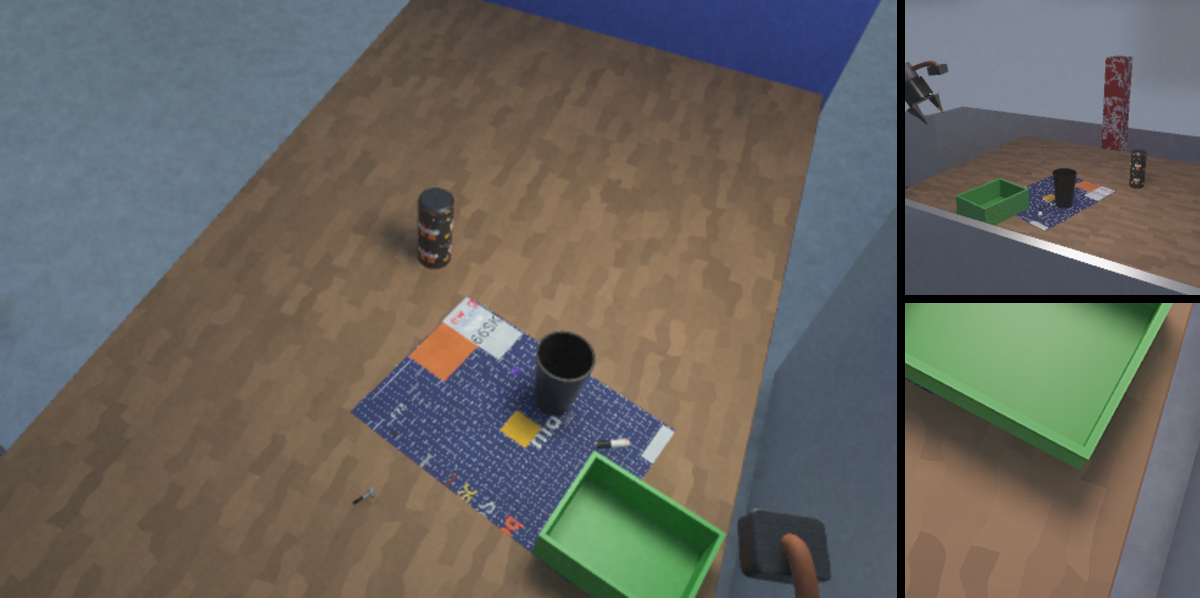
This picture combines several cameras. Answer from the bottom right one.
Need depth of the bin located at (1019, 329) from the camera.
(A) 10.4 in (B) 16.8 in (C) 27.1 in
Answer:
(B)
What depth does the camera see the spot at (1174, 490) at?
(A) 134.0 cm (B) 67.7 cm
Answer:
(A)
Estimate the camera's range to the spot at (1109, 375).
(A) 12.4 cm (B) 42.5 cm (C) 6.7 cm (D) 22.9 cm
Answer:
(B)
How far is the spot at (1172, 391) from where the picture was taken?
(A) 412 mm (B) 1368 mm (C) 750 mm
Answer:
(B)
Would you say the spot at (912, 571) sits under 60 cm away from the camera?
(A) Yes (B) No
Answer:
(A)
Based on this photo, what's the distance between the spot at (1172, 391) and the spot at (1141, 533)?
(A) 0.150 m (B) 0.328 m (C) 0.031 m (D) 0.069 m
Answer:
(B)
